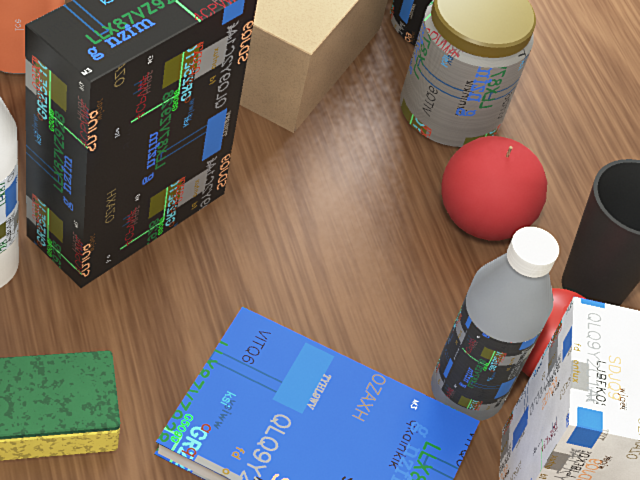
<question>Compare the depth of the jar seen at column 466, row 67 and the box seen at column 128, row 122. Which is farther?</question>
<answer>the jar</answer>
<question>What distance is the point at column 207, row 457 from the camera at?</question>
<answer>887 mm</answer>
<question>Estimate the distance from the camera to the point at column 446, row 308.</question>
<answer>1017 mm</answer>
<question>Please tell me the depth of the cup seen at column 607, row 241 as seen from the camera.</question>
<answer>966 mm</answer>
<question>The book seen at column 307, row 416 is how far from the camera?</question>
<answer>919 mm</answer>
